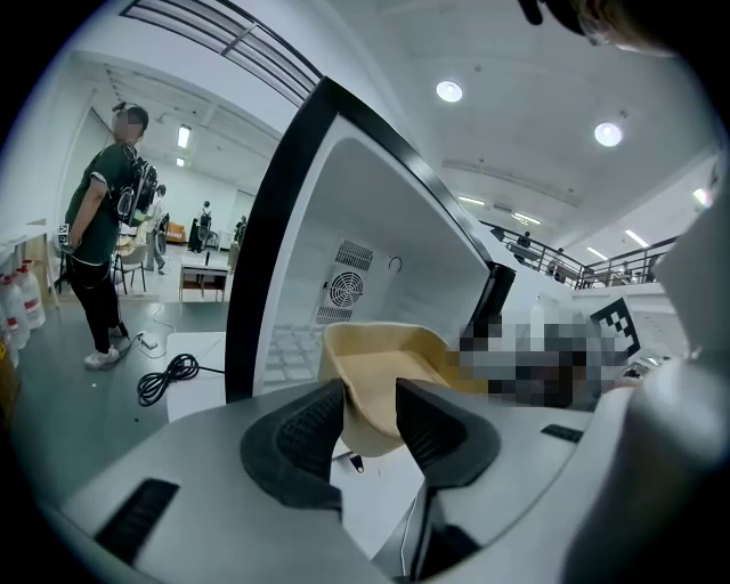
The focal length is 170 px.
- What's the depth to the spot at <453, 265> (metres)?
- 0.356 m.
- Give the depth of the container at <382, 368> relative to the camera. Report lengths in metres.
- 0.153 m.
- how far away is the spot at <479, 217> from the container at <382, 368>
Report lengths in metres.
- 6.552 m.
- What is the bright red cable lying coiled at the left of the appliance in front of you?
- The coiled cable there is black, not red.
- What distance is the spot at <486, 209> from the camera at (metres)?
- 4.814 m.
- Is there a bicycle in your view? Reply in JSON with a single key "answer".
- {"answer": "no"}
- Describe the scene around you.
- My gripper is at a tan, open-topped container in front of an open white box-like appliance with a dark frame and a round fan grille inside. I'm in a large, bright indoor space with white walls and ceiling lights. A person wearing a backpack stands to the left, with more people and furniture farther back and a railed upper level on the right.
